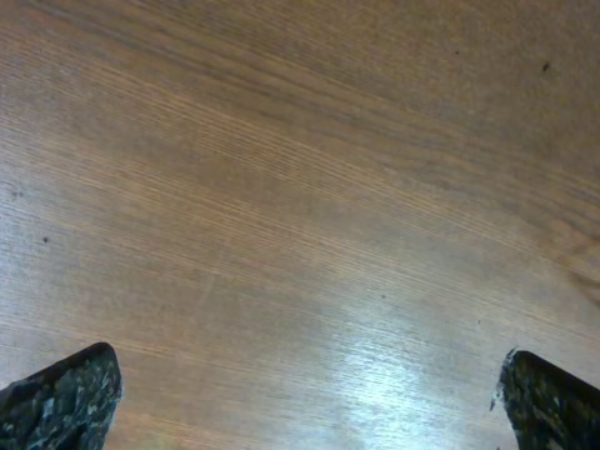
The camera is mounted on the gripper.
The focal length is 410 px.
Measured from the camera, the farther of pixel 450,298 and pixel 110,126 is pixel 450,298.
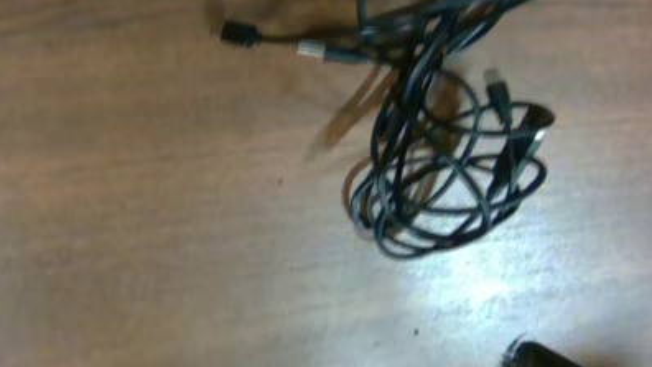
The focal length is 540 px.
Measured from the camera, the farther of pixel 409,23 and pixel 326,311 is pixel 326,311.
